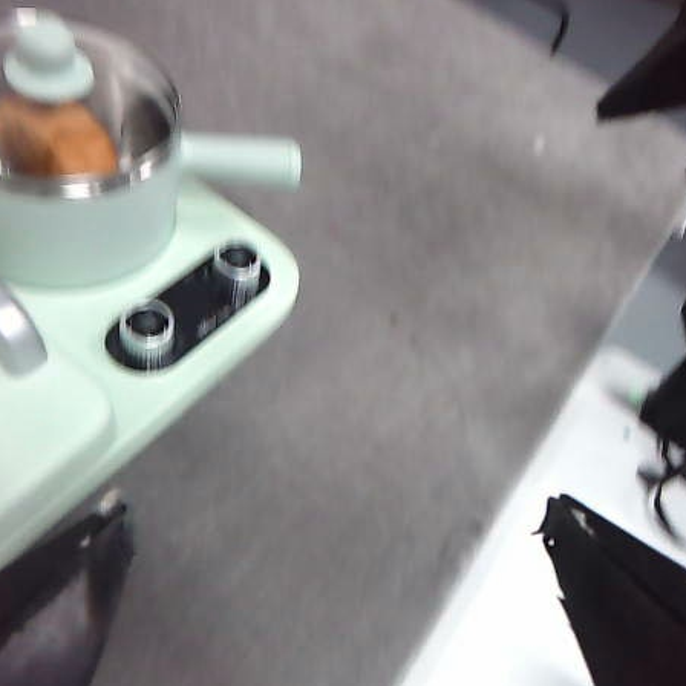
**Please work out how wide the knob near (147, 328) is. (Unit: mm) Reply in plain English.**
The width across the knob near (147, 328) works out to 33 mm.

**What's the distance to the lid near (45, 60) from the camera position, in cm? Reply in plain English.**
From where the picture was taken, the lid near (45, 60) is about 39.1 cm away.

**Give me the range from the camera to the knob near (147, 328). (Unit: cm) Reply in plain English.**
The camera is separated from the knob near (147, 328) by 43.3 cm.

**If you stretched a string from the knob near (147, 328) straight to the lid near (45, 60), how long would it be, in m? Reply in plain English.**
The real-world distance between the knob near (147, 328) and the lid near (45, 60) is approximately 0.161 m.

